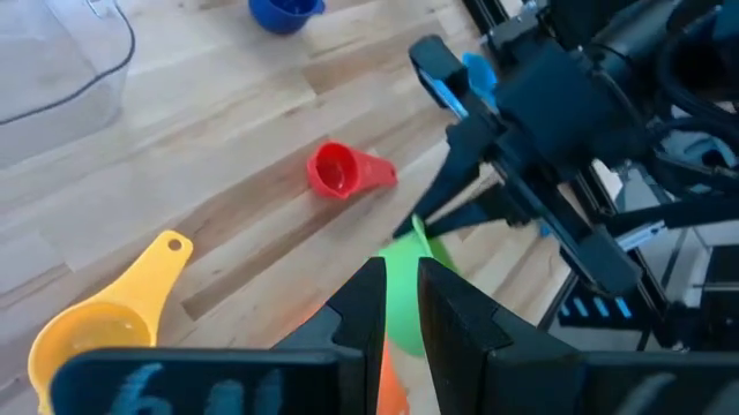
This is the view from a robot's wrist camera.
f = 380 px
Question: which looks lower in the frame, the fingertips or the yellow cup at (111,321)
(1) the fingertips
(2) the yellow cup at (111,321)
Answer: 2

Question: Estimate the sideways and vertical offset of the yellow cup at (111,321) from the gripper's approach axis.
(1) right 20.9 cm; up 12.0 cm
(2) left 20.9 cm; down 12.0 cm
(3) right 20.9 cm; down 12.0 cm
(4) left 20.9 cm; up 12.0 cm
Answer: 2

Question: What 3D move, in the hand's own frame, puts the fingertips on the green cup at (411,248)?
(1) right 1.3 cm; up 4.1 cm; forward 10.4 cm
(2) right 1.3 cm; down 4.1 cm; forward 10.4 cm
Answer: 2

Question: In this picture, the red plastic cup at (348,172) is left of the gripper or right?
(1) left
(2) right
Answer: 1

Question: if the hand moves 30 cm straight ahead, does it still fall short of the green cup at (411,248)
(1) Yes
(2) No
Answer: 2

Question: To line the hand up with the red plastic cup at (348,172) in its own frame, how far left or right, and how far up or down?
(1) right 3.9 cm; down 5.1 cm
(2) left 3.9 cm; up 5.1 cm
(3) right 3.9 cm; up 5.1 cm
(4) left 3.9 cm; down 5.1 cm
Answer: 4

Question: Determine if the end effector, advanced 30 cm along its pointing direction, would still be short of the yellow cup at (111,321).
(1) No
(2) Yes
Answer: 1

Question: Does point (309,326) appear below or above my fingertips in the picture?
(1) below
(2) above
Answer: 1

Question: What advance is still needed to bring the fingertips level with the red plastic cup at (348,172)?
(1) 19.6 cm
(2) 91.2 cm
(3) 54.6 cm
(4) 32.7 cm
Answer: 4

